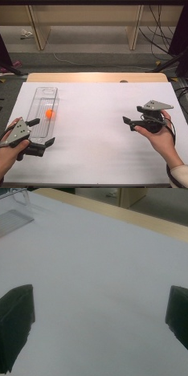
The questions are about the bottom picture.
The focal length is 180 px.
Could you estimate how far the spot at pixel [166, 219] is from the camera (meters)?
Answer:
1.742 m
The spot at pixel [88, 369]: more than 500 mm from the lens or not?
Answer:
No
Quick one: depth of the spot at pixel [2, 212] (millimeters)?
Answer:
428 mm
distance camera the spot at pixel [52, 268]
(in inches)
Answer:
11.5 in
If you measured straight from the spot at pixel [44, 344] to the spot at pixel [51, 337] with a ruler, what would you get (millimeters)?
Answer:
12 mm
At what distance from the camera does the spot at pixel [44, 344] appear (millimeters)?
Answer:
203 mm
